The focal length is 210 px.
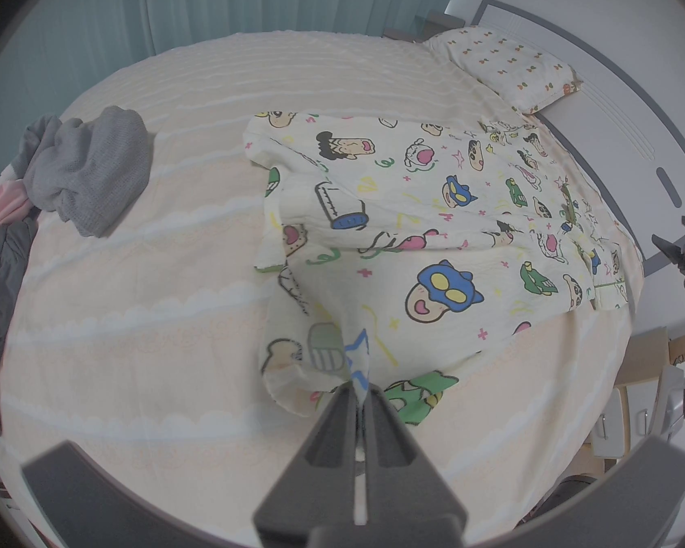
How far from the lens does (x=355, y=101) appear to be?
0.261 meters

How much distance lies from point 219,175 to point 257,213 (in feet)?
0.221

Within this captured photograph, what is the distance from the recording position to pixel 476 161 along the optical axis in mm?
233

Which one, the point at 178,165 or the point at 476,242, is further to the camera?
the point at 178,165

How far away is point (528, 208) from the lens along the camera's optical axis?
8.70 inches

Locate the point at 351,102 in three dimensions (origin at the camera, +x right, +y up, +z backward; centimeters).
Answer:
(1.0, 25.1, -25.7)

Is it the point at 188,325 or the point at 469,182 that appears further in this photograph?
the point at 469,182

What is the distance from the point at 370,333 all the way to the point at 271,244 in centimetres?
9.3

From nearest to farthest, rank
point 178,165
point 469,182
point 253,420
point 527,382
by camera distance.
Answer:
point 253,420, point 527,382, point 178,165, point 469,182

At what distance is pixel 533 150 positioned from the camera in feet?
0.898

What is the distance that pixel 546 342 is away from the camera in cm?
14.3

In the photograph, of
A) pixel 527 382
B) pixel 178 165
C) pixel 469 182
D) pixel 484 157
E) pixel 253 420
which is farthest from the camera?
pixel 484 157

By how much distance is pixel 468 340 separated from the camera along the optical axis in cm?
10.8

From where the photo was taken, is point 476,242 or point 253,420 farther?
point 476,242

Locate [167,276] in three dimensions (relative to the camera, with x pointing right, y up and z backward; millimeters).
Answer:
(-130, -1, -131)

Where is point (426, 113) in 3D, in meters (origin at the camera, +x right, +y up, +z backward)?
(0.134, 0.266, -0.278)

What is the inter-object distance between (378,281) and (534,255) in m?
0.188

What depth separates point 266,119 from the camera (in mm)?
192

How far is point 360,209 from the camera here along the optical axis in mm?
116

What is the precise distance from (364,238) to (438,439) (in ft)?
0.456

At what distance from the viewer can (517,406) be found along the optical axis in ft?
0.387

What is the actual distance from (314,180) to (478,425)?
19.7 cm

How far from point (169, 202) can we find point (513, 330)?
0.297m
